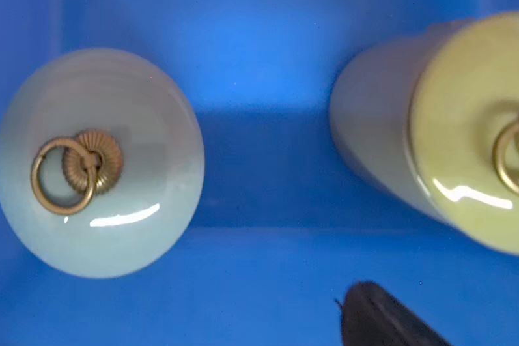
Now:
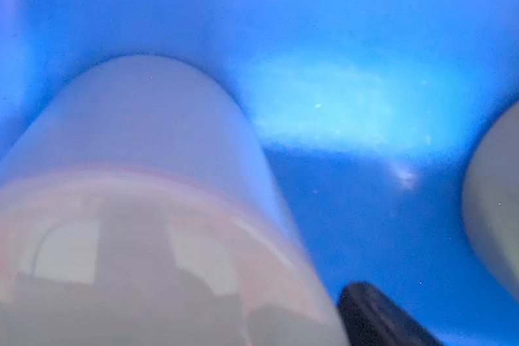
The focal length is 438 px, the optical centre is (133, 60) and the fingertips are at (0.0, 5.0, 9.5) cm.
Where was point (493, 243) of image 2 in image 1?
[348, 151]
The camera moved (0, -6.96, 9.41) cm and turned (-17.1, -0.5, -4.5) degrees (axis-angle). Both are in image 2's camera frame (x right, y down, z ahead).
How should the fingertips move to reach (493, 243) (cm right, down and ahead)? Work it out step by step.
Match in image 1: (348, 151)
Lens distortion: small
Without the rotation = (348, 151) rotated by (17.1, 0.5, 4.5) degrees = (345, 36)
Shift in y = 36 − 243 = -207 px
Pixels from centre = 36 − 60 = -24 px
Depth = (focal length × move down − pixels from centre × move ahead) ÷ shift = (438 × (-6.96) − (-24) × 9.41) ÷ (-207) = (-3048.48 − (-225.84)) ÷ (-207) = -2822.64 ÷ (-207) = 13.6 cm
Right of the camera ≈ 11.2 cm
Down from the camera ≈ 5.3 cm
From the fingertips = (right, down, depth) − fingertips = (11.2, 5.3, 13.6) − (0.0, 5.0, 9.5) = (11.2, 0.3, 4.1) cm
Would closing now pinch that exact spot? no
